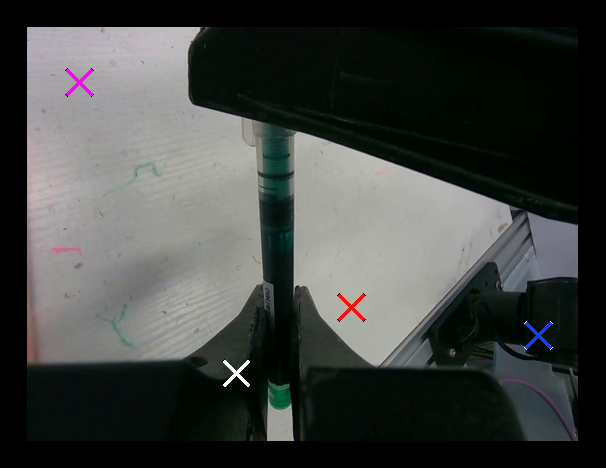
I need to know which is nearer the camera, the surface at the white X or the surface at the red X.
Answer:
The surface at the white X.
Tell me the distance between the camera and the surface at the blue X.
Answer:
About 340 mm.
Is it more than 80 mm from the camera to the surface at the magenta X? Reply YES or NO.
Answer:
YES.
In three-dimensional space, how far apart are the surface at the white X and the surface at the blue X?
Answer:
About 380 mm.
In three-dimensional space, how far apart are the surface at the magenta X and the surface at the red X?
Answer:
About 254 mm.
